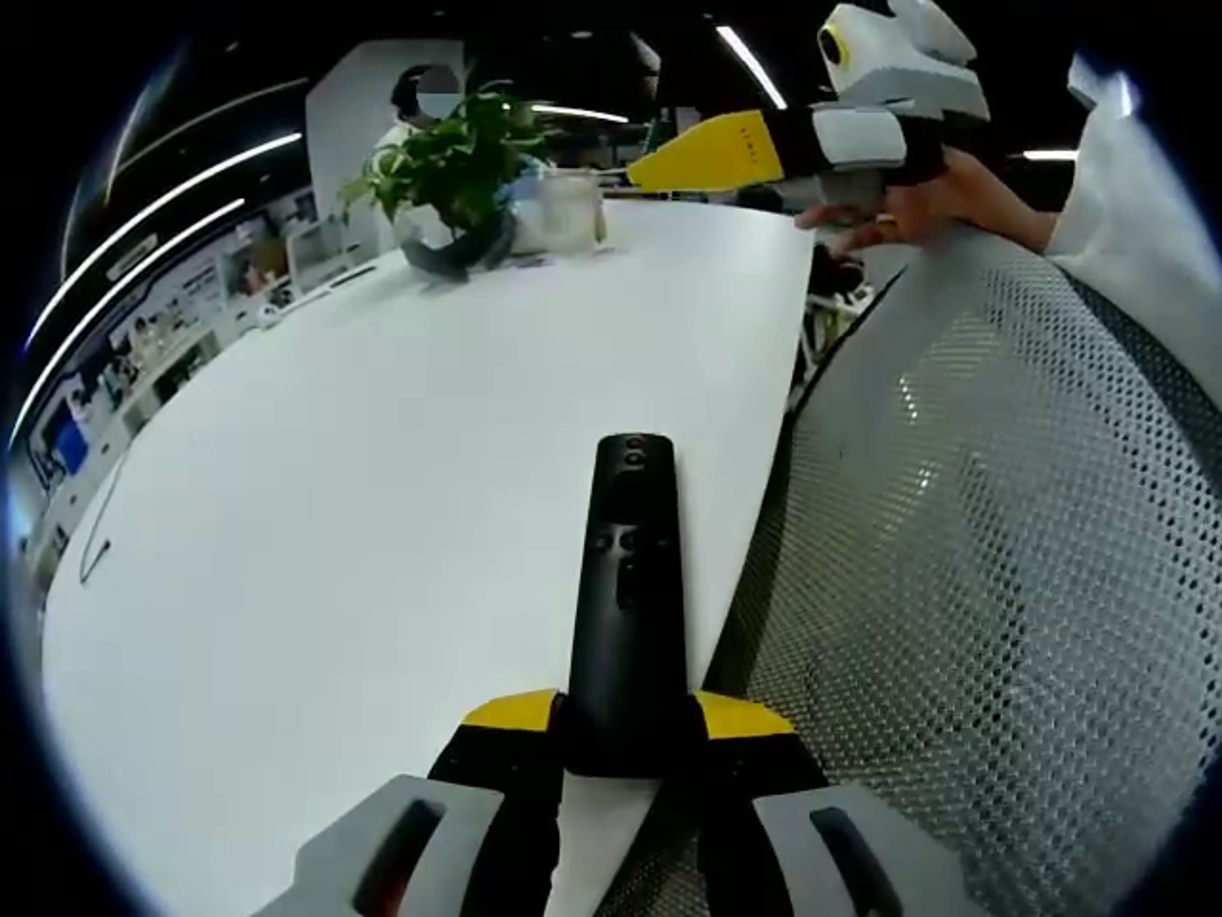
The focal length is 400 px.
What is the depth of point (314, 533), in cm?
17.7
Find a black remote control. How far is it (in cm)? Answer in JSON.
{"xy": [625, 711], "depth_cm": 9.9}
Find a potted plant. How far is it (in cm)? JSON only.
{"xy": [455, 167], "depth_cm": 41.7}
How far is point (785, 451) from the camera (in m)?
0.216
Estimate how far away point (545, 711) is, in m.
0.088
